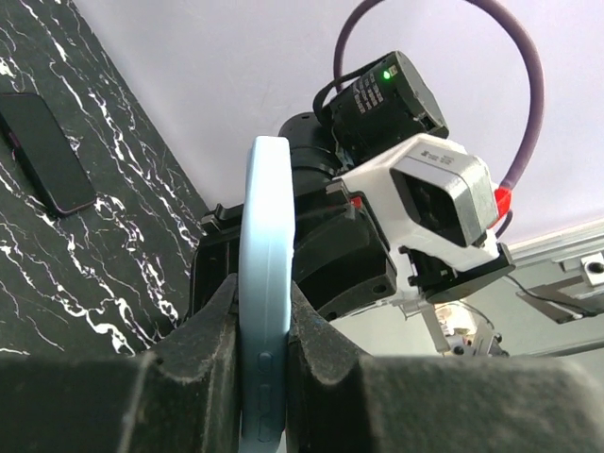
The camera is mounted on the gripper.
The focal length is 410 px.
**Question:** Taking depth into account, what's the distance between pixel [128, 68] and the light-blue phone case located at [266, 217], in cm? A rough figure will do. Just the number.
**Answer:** 72

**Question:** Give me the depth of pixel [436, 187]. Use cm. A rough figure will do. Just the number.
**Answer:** 19

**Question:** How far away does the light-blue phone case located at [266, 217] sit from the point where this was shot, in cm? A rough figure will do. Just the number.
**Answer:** 10

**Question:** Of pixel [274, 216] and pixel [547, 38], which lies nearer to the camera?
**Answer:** pixel [274, 216]

